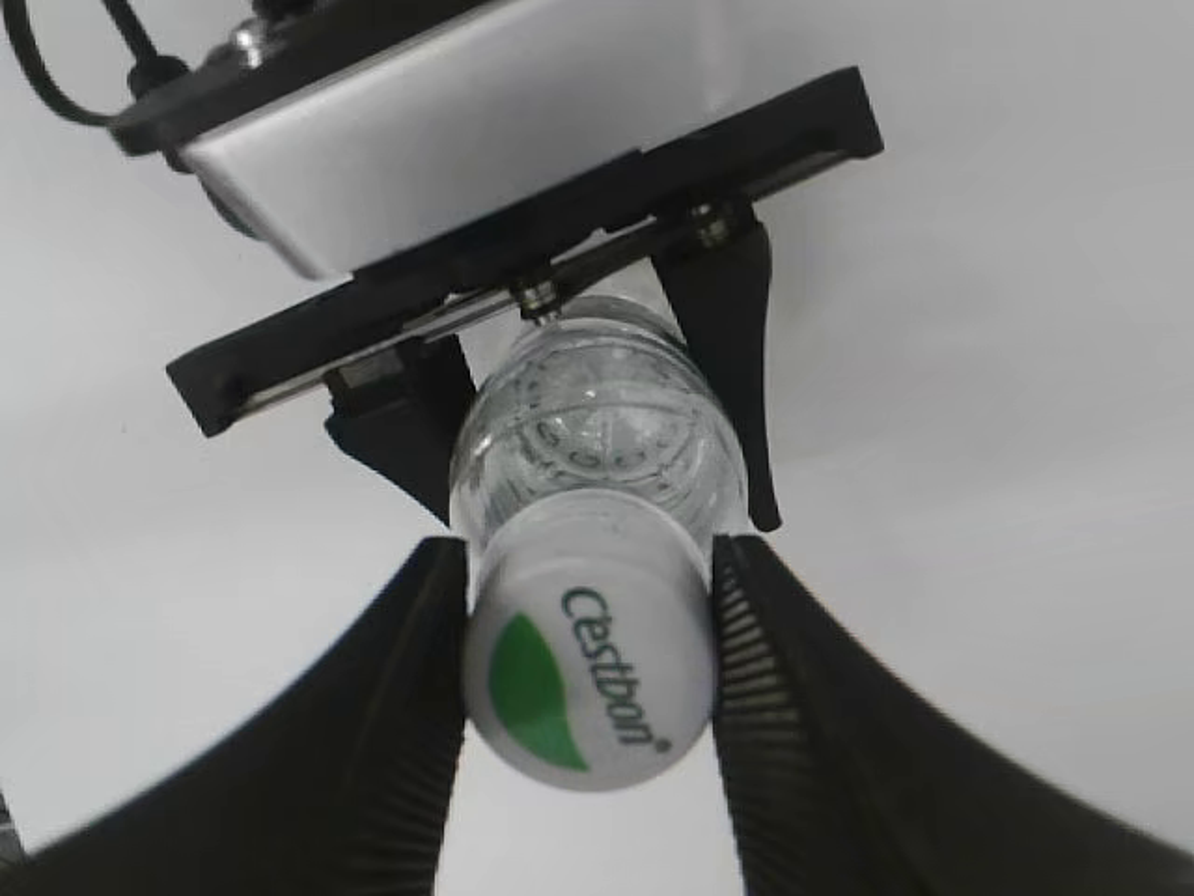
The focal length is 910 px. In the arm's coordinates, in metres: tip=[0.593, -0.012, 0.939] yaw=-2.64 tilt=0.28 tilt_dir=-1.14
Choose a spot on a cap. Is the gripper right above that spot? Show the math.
Cap: pixel (588, 674)
Where the gripper would land: (592, 605)
Offset right in the picture ≈ -0.001 m
Offset up in the picture ≈ -0.003 m
Picture right, in the arm's axes = (cos(yaw), sin(yaw)) = (cos(-2.64), sin(-2.64)) = (-0.877, -0.481)
Picture up, in the arm's axes = (-sin(yaw), cos(yaw)) = (0.481, -0.877)
Move = offset right × picture right + offset up × picture up = -0.001 × (-0.877, -0.481) + (-0.003) × (0.481, -0.877) = (-0.001, 0.003) m
Goal = tip + move = (0.593, -0.012) + (-0.001, 0.003) = (0.592, -0.009) m
Distance to move = √((-0.001)² + 0.003²) = 0.003 m
Lined up (within 0.02 m)? 0.003 < 0.02, so yes
